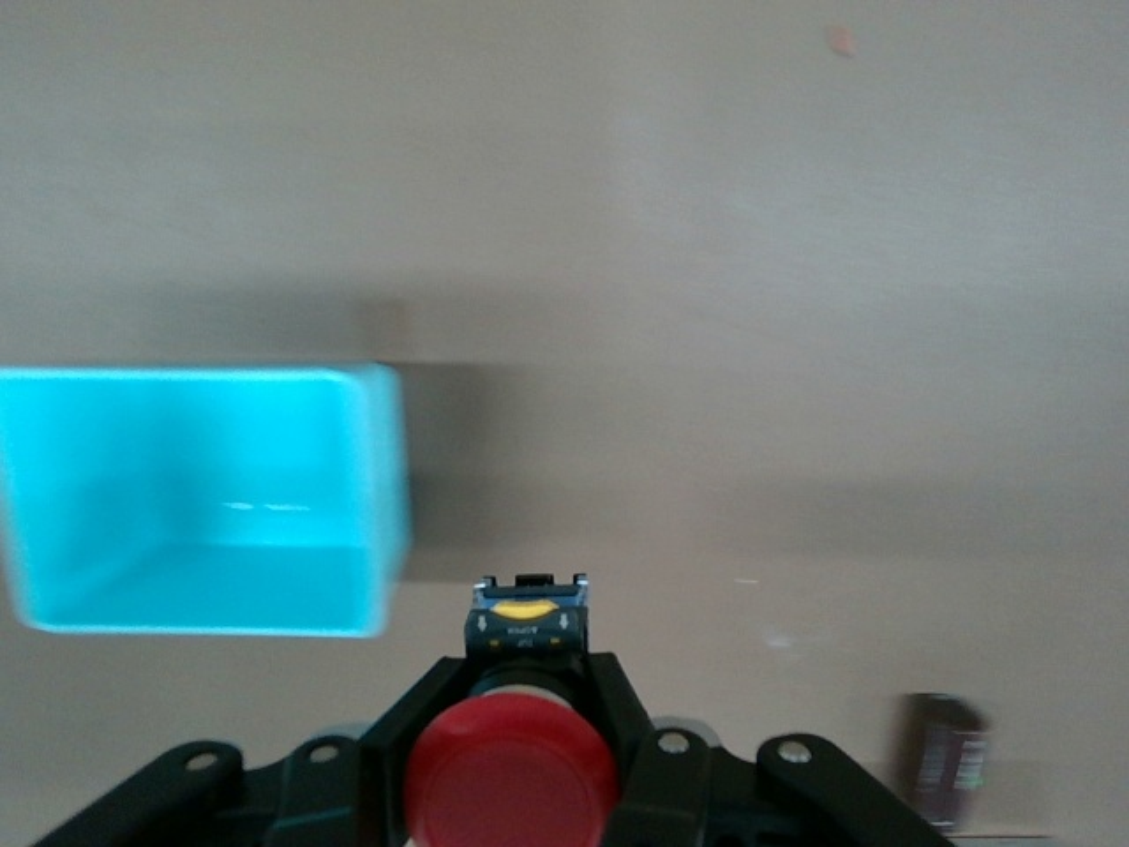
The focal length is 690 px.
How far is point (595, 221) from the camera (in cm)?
30.1
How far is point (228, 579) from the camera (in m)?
0.312
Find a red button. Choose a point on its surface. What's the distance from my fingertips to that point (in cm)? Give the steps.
Where the fingertips would meet: pixel (527, 689), depth ≈ 16.4 cm
Red button: pixel (507, 772), depth ≈ 11.0 cm
Ahead = object depth - fingertip depth = 11.0 - 16.4 = -5.4 cm
Right of the fingertips ≈ 0.0 cm
Down from the fingertips ≈ -0.7 cm
Total distance = √(ahead² + right² + down²) = √((-5.4)² + 0.0² + (-0.7)²) = 5.4 cm
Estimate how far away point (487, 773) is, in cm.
11.0
